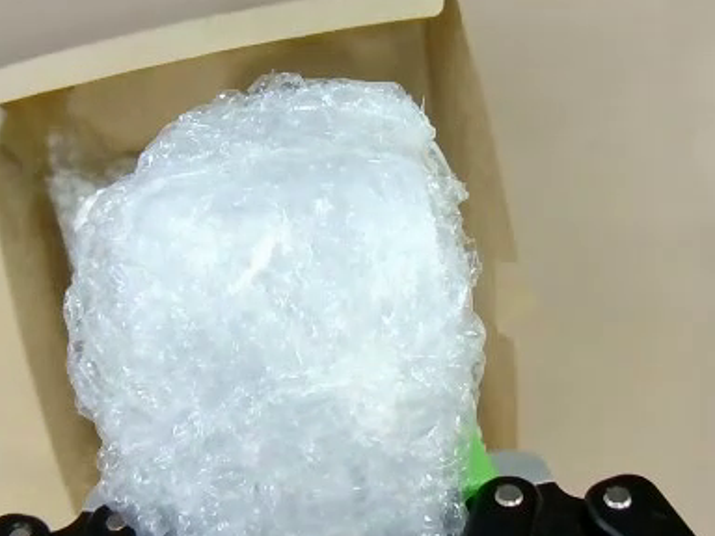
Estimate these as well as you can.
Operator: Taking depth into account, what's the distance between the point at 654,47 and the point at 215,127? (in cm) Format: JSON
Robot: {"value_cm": 27.9}
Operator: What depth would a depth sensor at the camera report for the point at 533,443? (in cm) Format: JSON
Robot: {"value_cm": 34.7}
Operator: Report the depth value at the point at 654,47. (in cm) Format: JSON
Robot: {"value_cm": 30.6}
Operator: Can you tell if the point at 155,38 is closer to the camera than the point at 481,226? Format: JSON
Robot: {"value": true}
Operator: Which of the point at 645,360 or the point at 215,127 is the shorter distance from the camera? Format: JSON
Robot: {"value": "point at 215,127"}
